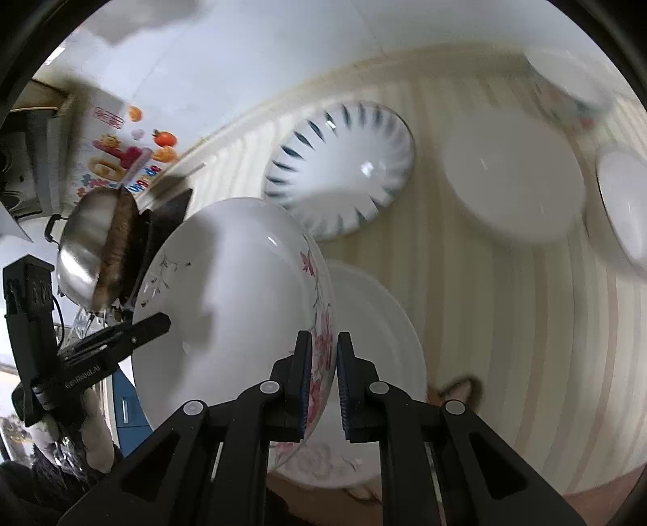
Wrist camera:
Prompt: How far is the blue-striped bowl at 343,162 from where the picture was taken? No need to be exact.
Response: 26 cm

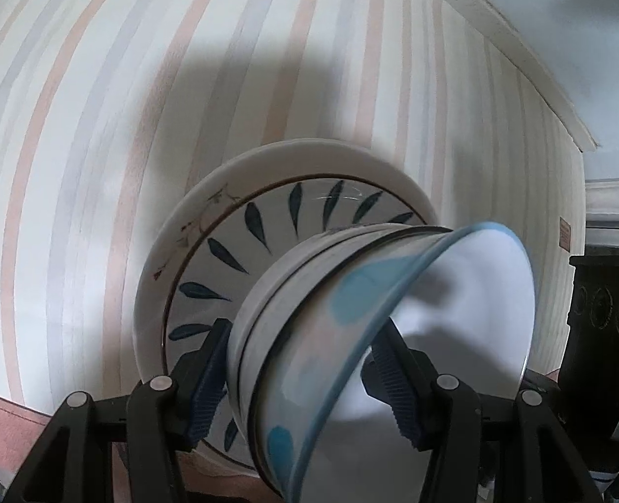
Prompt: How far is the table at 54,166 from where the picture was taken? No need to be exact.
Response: 12 cm

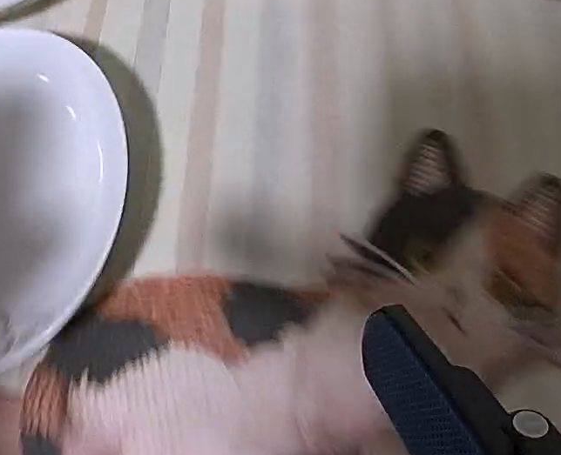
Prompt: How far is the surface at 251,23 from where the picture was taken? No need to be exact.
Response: 28 cm

